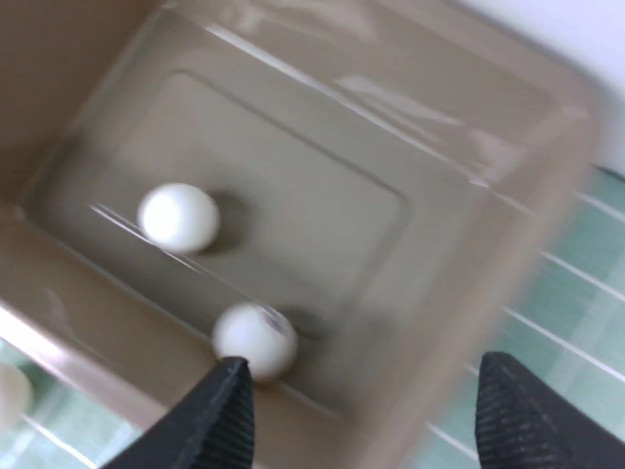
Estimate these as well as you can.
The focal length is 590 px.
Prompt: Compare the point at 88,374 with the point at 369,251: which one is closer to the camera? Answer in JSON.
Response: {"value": "point at 88,374"}

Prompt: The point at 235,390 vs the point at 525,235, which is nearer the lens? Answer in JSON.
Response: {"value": "point at 235,390"}

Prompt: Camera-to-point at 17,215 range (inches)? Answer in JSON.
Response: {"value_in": 13.9}

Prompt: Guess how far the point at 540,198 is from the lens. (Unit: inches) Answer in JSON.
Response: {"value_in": 10.0}

